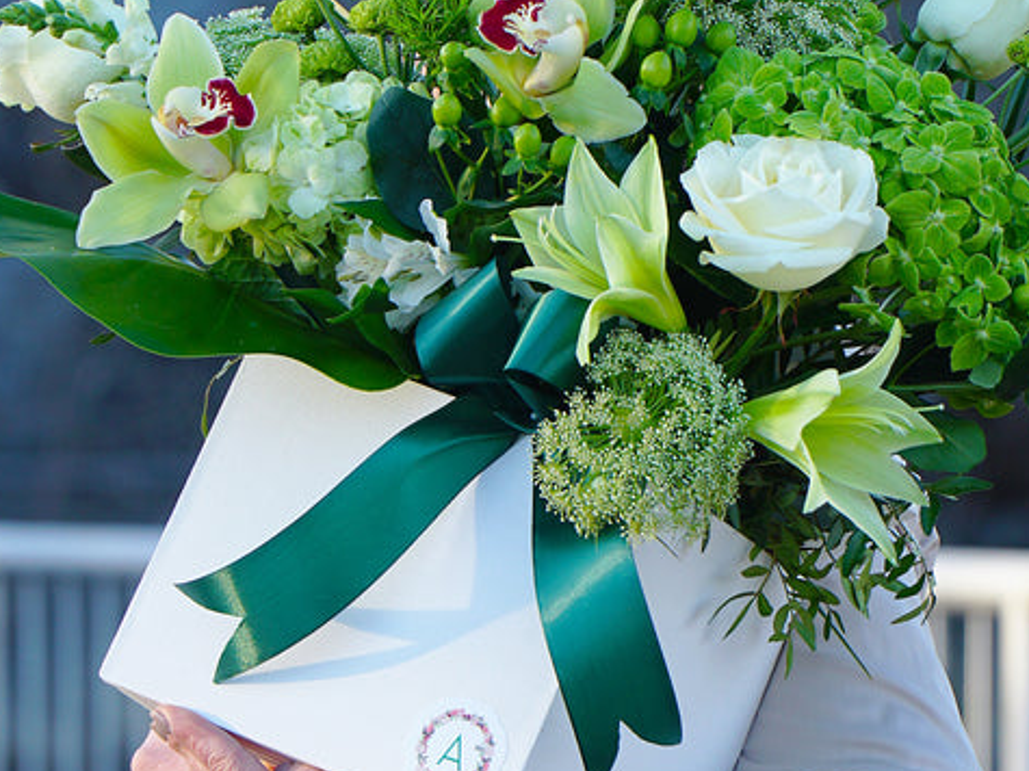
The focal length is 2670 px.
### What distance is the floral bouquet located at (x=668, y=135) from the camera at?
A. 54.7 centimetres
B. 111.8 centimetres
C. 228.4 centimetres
B

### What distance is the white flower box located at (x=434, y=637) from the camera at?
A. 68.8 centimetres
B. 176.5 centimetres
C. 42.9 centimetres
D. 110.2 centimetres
D

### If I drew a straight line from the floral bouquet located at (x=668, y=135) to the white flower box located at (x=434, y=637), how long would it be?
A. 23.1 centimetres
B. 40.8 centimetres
A

